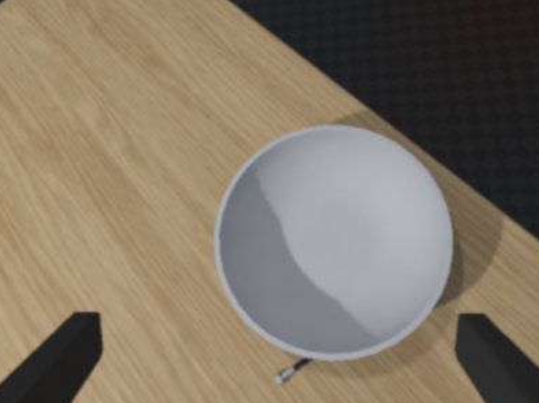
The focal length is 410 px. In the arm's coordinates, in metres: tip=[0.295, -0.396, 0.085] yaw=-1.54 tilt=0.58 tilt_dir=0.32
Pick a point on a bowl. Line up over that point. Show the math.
Bowl: pixel (333, 243)
Where the gripper would land: (324, 327)
Error right in the image ~ 0.007 m
Error up in the image ~ 0.051 m
Image right, in the arm's axes = (cos(yaw), sin(yaw)) = (cos(-1.54), sin(-1.54)) = (0.031, -1.000)
Image up, in the arm's axes = (-sin(yaw), cos(yaw)) = (1.000, 0.031)
Move = error right * image right + error up * image up = 0.007 * (0.031, -1.000) + 0.051 * (1.000, 0.031) = (0.051, -0.005) m
New position = tip + move = (0.295, -0.396) + (0.051, -0.005) = (0.346, -0.401) m
Length of the move = sqrt(0.051**2 + (-0.005)**2) = 0.051 m
Lined up already (within 0.02 m)? 0.051 >= 0.02, so no
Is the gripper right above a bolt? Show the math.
Bolt: pixel (291, 370)
Where the gripper would land: (324, 327)
Error right in the image ~ -0.021 m
Error up in the image ~ -0.023 m
Image right, in the arm's axes = (cos(yaw), sin(yaw)) = (cos(-1.54), sin(-1.54)) = (0.031, -1.000)
Image up, in the arm's axes = (-sin(yaw), cos(yaw)) = (1.000, 0.031)
Move = error right * image right + error up * image up = -0.021 * (0.031, -1.000) + (-0.023) * (1.000, 0.031) = (-0.024, 0.020) m
New position = tip + move = (0.295, -0.396) + (-0.024, 0.020) = (0.271, -0.376) m
Length of the move = sqrt((-0.024)**2 + 0.020**2) = 0.031 m
Lined up (within 0.02 m)? 0.031 >= 0.02, so no
